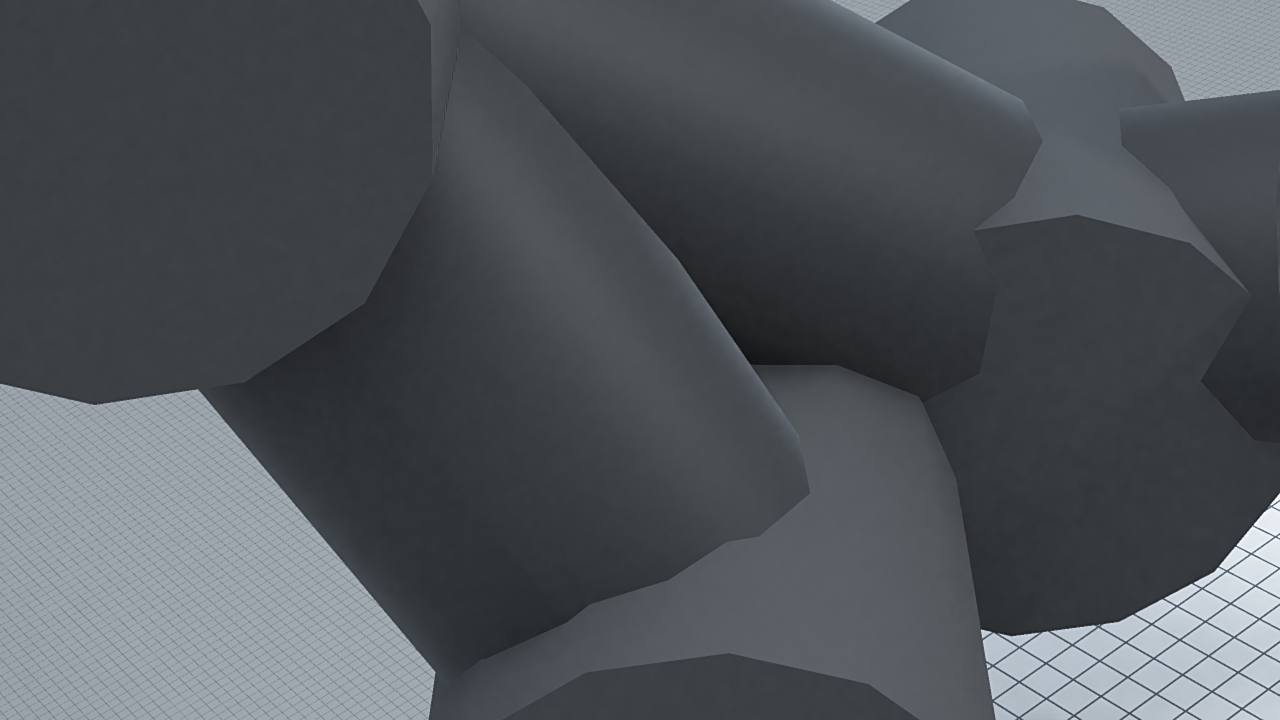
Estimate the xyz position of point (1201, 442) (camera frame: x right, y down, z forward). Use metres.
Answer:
(0.115, 0.017, 0.478)

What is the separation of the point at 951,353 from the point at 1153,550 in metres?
0.070

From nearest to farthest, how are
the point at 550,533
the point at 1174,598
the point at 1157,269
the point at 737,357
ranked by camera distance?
the point at 550,533 → the point at 737,357 → the point at 1157,269 → the point at 1174,598

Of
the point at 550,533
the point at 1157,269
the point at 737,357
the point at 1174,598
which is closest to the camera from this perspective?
the point at 550,533

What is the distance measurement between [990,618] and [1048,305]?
7.9 centimetres

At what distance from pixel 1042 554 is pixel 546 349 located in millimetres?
164

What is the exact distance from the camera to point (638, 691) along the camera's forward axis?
375mm

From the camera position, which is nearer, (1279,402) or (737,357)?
(737,357)

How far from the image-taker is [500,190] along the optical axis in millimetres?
363

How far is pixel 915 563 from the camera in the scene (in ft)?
1.365

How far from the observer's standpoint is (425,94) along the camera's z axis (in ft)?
1.045

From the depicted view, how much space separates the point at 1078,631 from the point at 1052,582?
0.120 metres

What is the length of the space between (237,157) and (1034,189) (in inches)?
7.54

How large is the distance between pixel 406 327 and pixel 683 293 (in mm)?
59

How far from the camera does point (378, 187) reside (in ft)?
1.071

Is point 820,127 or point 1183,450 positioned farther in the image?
point 1183,450

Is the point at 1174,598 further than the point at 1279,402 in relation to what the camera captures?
Yes

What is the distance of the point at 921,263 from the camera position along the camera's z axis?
44.4 cm

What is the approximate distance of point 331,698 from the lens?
1.715 meters

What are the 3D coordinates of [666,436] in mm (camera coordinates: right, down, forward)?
(4, 13, 385)

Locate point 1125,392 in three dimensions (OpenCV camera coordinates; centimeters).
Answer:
(9.8, 0.7, 47.2)

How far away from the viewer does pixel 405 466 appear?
37.3cm

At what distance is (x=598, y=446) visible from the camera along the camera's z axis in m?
0.378
